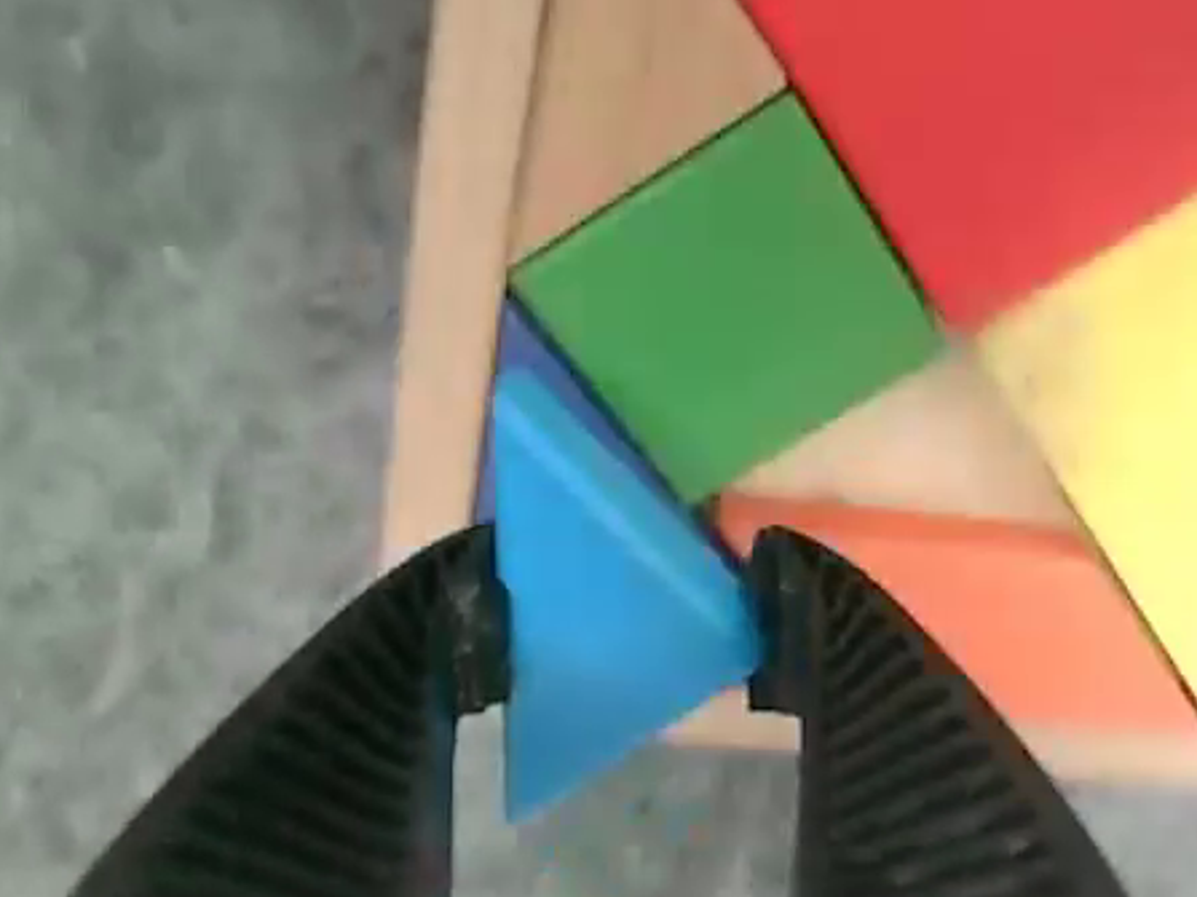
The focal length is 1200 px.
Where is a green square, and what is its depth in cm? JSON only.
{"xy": [721, 295], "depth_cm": 13.2}
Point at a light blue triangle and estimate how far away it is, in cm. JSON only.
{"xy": [579, 526], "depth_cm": 11.7}
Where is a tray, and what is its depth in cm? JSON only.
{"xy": [480, 81], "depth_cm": 12.1}
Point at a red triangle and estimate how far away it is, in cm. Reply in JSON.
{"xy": [1018, 25], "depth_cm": 12.3}
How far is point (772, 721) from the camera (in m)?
0.16
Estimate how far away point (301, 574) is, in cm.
15.1
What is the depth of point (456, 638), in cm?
11.1
